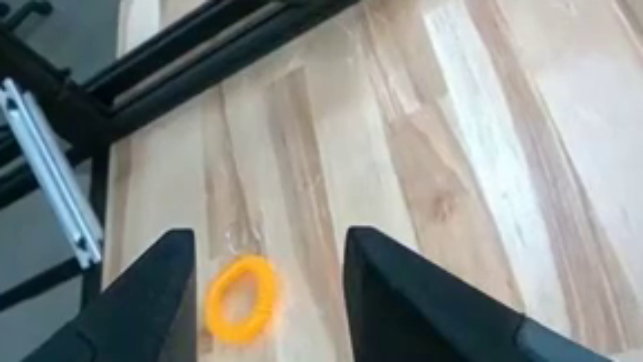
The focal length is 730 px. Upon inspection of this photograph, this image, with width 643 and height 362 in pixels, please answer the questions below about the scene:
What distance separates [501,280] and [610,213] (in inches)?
2.24

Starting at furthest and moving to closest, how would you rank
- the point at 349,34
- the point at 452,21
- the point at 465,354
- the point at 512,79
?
the point at 349,34 → the point at 452,21 → the point at 512,79 → the point at 465,354

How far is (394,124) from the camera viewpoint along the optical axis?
44.0cm

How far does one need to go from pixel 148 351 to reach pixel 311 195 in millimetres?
379

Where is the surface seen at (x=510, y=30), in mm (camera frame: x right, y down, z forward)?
(105, -86, 428)

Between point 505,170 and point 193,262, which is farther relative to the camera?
point 505,170

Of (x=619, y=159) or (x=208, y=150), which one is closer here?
(x=619, y=159)

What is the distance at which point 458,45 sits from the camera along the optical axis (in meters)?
0.44

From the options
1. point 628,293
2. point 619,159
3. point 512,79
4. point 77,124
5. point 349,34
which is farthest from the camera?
point 77,124

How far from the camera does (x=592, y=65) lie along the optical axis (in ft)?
1.28

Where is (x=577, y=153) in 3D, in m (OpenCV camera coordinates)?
(0.122, -0.014, 0.371)

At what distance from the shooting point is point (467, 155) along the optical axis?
1.320 feet

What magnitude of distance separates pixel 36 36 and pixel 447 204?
265.0cm

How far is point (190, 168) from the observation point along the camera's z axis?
0.52m

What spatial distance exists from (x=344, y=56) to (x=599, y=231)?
206mm

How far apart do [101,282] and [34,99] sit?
149mm

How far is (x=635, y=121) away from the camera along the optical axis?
14.31 inches

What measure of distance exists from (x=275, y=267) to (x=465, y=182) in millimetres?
121

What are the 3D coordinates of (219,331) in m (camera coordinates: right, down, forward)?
(-0.062, 0.089, 0.432)

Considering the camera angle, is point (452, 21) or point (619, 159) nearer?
point (619, 159)

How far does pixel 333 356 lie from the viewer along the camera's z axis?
1.268ft

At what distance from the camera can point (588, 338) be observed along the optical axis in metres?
0.33

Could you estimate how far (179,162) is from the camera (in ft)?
1.73
